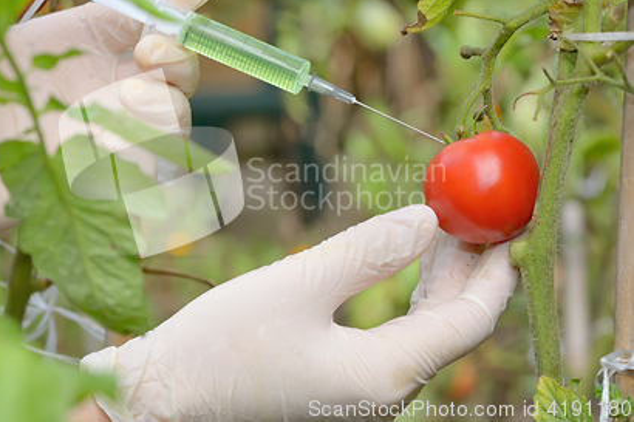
Input: Need the camera-distance difference: the syringe near (197, 33) minus the red tomato near (483, 187).
Output: 2.2 inches
Input: Could you check which is nearer to the camera, the spot at (107, 289) or the spot at (173, 340)?
Output: the spot at (107, 289)
Input: Camera distance of the syringe barrel?
Output: 16.3 inches
